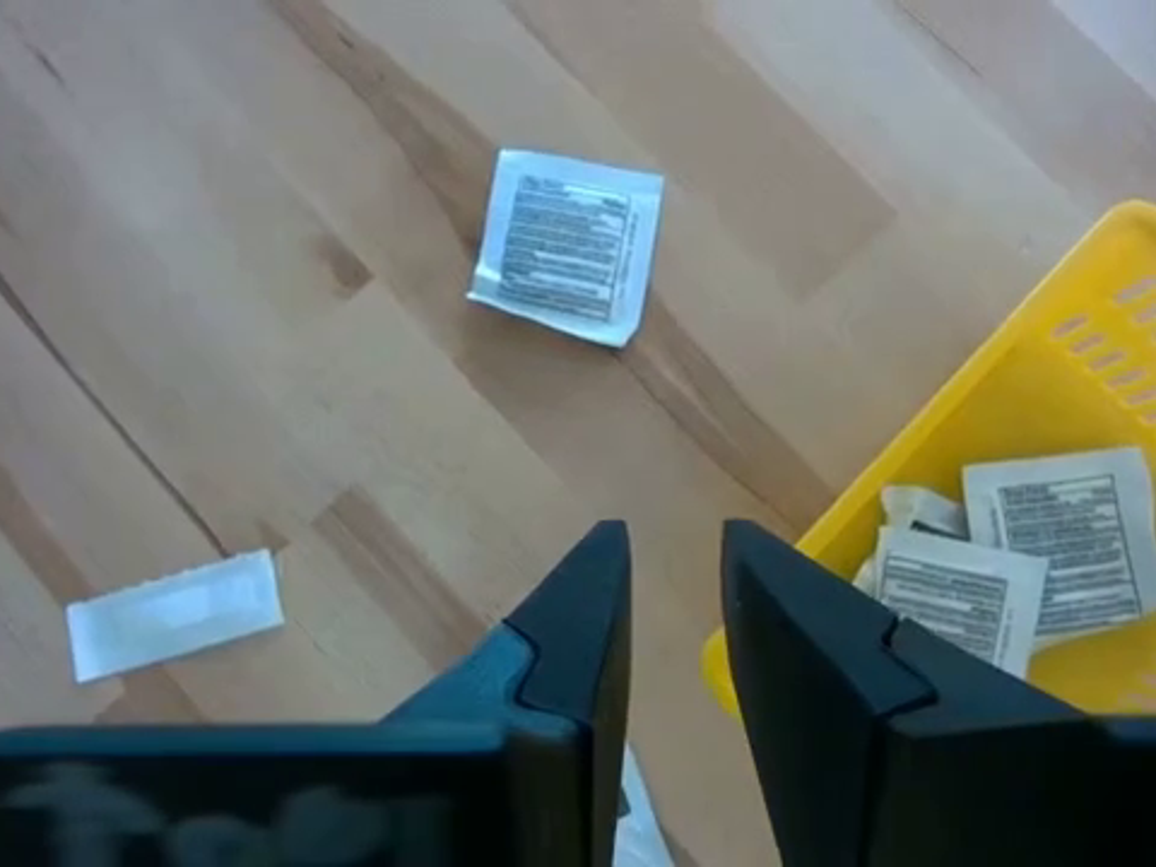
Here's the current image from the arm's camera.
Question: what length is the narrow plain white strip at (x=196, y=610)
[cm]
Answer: 6.0cm.

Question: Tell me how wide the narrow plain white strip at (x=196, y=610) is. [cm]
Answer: 2.2cm.

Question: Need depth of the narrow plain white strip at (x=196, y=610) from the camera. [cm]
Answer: 22.5cm.

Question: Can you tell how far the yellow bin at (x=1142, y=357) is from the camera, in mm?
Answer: 210mm.

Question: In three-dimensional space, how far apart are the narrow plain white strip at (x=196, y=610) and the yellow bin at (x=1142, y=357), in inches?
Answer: 10.7in.

